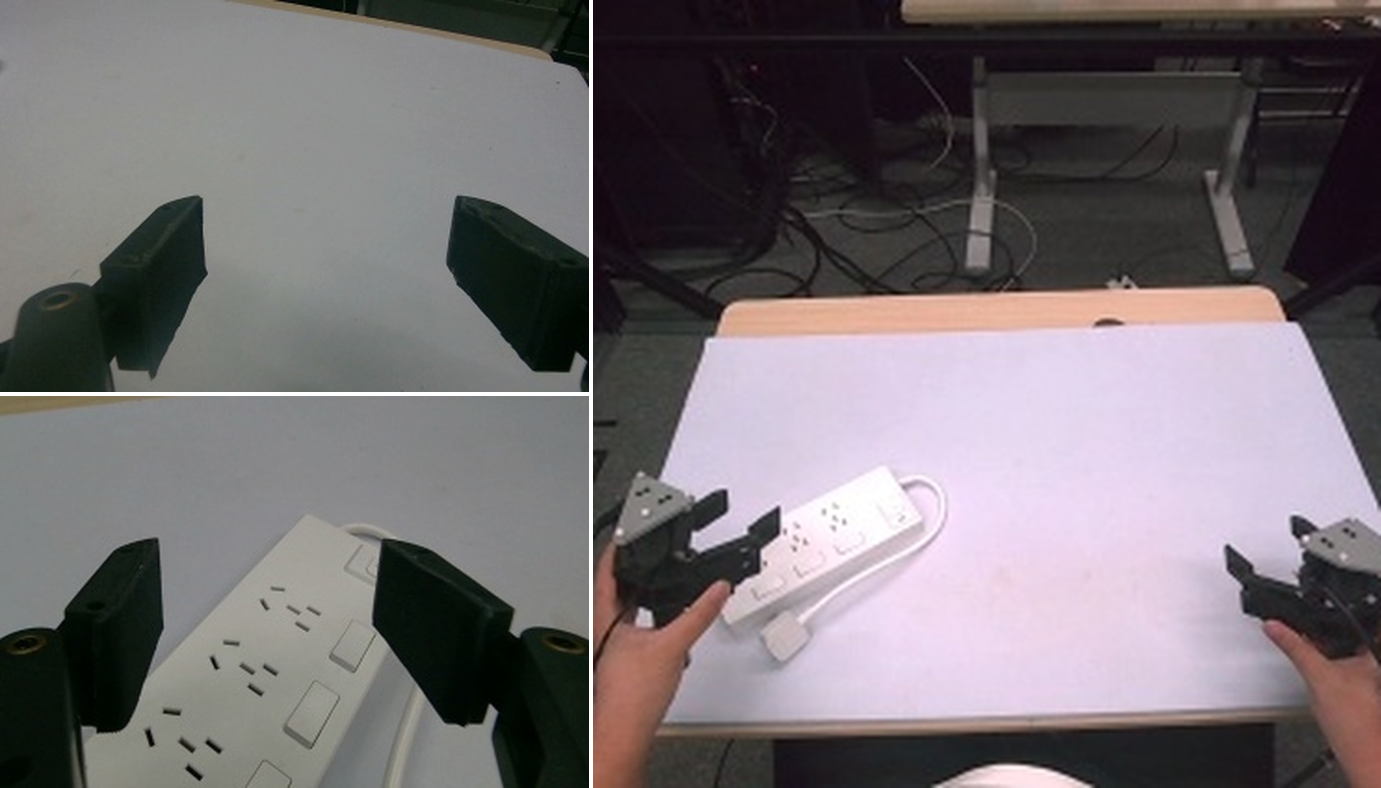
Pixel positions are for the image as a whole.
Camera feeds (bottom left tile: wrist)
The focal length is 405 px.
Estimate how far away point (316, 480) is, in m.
0.340
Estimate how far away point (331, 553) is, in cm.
25.0
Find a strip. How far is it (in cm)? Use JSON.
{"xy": [268, 685], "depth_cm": 18.9}
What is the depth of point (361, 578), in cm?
23.6
